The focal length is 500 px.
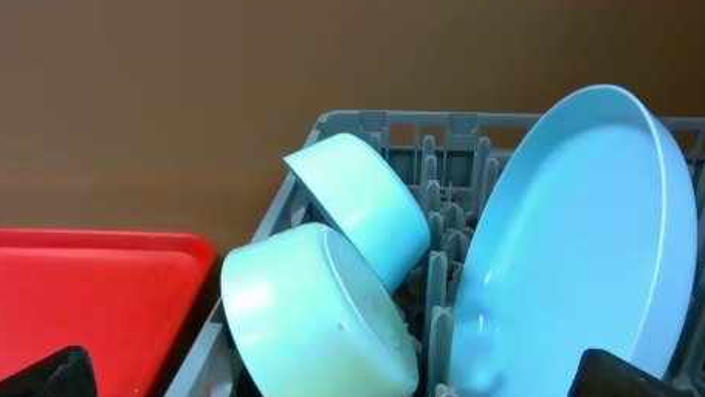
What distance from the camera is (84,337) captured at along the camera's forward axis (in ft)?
1.21

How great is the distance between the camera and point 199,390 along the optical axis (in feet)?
0.69

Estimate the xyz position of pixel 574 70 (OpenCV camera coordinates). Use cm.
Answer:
(24.3, -14.1, 55.5)

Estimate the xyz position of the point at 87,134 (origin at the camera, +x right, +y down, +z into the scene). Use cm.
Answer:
(-33.6, -8.2, 62.2)

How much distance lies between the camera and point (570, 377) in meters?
0.24

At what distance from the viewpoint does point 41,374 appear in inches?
3.06

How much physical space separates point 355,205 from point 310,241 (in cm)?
5.6

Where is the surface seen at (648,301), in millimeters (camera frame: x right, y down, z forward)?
(92, 32, 159)

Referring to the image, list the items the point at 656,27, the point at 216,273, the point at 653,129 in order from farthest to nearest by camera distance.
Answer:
the point at 656,27 → the point at 216,273 → the point at 653,129

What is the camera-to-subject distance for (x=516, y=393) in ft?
0.90

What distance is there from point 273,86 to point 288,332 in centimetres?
41.7

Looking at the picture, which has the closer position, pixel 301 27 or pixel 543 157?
pixel 543 157

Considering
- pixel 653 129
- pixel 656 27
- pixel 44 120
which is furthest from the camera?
pixel 44 120

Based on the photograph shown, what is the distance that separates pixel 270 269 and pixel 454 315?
148 millimetres

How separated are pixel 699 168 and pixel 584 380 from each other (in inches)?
20.63

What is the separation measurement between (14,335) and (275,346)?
0.28 metres

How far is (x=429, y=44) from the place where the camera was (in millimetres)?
552

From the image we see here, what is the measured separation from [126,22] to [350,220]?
42.9 centimetres

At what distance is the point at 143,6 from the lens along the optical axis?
55.1cm

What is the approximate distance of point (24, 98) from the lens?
1.991 feet

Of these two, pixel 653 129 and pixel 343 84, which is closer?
pixel 653 129

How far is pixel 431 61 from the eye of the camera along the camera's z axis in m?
0.56

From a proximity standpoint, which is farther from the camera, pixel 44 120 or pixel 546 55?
pixel 44 120
